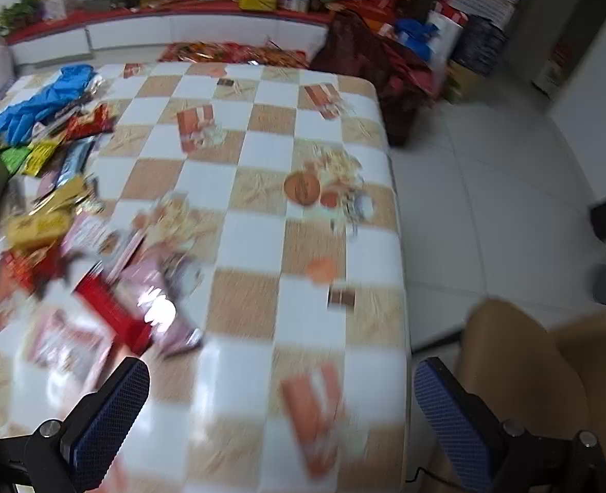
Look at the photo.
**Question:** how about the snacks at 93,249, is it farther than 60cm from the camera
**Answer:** No

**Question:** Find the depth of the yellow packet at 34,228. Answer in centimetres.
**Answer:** Approx. 23.7cm

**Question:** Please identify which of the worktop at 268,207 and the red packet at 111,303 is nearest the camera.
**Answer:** The red packet

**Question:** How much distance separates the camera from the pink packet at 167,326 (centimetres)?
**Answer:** Approx. 23.2cm

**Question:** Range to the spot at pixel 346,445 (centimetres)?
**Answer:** Approx. 21.6cm

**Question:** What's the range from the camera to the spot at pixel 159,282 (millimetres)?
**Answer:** Approx. 250mm

